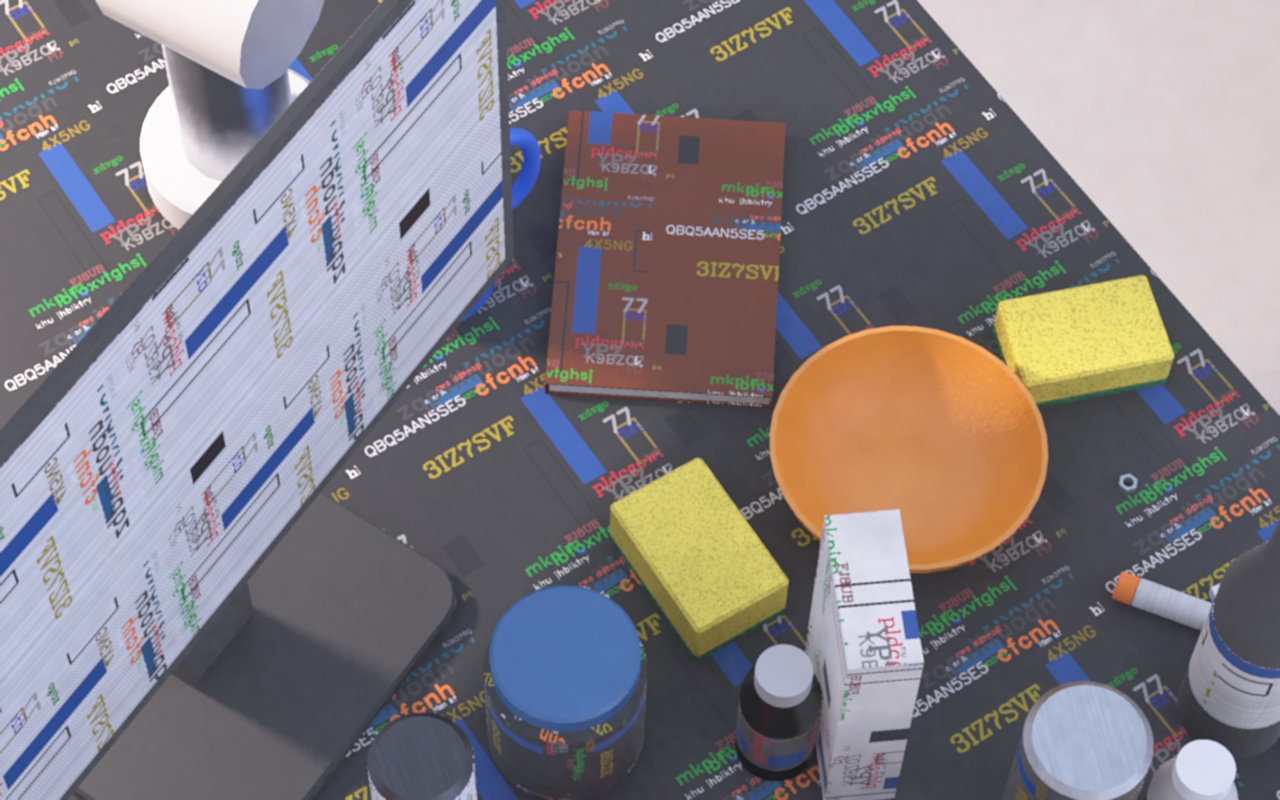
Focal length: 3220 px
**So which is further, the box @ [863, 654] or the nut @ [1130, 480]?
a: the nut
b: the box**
a

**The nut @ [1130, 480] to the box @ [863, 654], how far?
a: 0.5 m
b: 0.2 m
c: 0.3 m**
c

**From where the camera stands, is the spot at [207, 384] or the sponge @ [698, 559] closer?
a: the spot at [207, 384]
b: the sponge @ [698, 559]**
a

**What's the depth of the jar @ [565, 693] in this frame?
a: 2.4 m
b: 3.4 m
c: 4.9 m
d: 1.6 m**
d

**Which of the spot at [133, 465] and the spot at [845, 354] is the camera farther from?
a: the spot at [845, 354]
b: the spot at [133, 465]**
a

